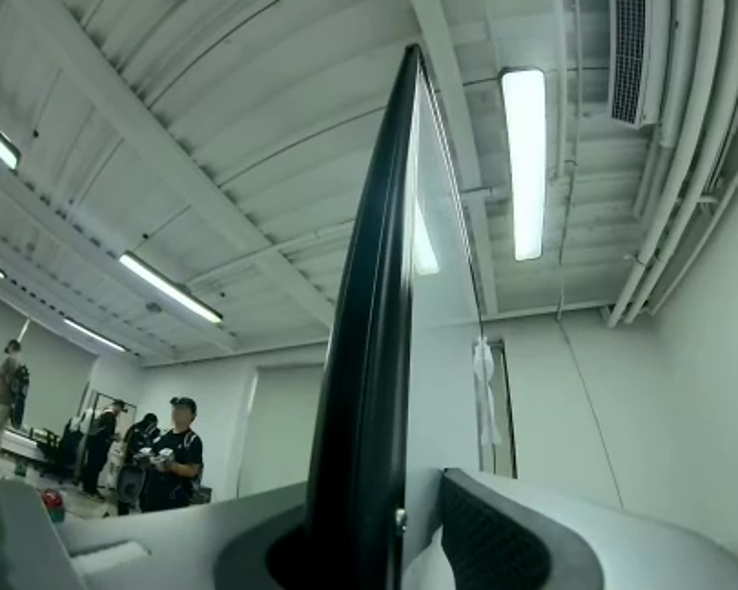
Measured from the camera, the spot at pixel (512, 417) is 183.0 centimetres away.
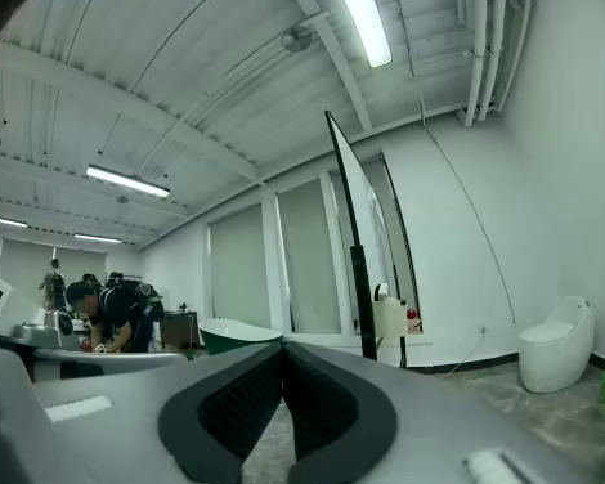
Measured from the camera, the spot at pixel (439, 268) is 156.8 centimetres away.
